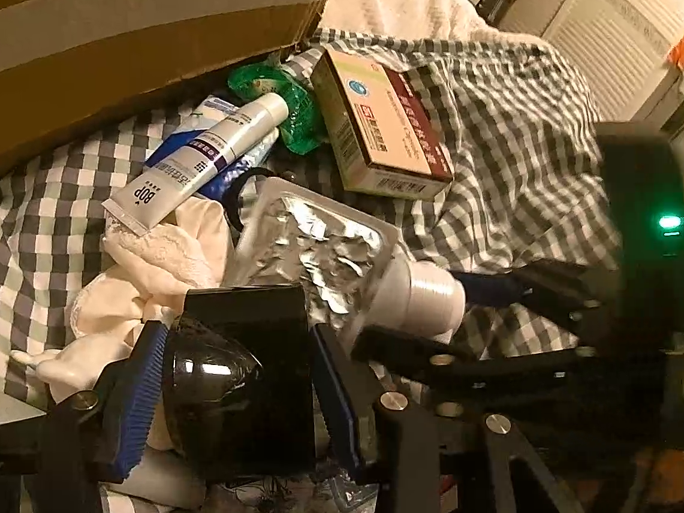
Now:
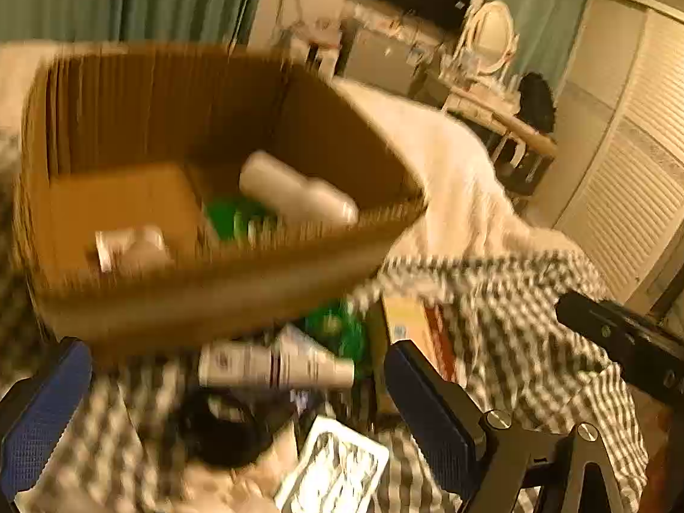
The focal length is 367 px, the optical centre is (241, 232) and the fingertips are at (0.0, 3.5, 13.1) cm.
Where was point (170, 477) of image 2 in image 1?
[65, 312]
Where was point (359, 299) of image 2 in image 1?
[300, 66]
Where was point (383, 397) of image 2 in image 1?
[349, 171]
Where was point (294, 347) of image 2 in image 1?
[218, 113]
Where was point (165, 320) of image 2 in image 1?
[7, 64]
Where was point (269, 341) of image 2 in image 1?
[187, 115]
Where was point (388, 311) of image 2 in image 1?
[338, 65]
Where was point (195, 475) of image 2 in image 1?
[86, 305]
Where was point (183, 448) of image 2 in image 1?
[78, 272]
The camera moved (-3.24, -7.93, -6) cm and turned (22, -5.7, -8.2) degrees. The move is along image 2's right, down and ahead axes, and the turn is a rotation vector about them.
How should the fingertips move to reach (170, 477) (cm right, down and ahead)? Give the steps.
Match in image 1: (65, 312)
Lens distortion: noticeable, but triangulation still works here
With the camera's turn undone = (65, 312) rotated by (-22, 5.7, 8.2) degrees = (63, 444)
Disparity in x = 63 - 170 = -107 px
Pixels from centre = 63 - 241 = -178 px
Depth = (focal length × move right - pixels from centre × move ahead) / disparity = (367 × (-3.24) - (-178) × (-6)) / (-107) = (-1189.08 - 1068) / (-107) = -2257.08 / (-107) = 21.1 cm
Right of the camera ≈ -4.9 cm
Down from the camera ≈ 17.1 cm
From the fingertips = (right, down, depth) - fingertips = (-4.9, 17.1, 21.1) - (0.0, 3.5, 13.1) = (-4.9, 13.6, 8.0) cm
Between the fingers? no
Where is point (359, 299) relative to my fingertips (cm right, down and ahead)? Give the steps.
Match in image 1: (300, 66)
Lens distortion: too large to triangulate
Estimated depth ≈ 34.5 cm
Right of the camera ≈ 11.7 cm
Down from the camera ≈ 6.7 cm
From the fingertips = (right, down, depth) - fingertips = (11.7, 6.7, 34.5) - (0.0, 3.5, 13.1) = (11.7, 3.2, 21.4) cm
Between the fingers? no
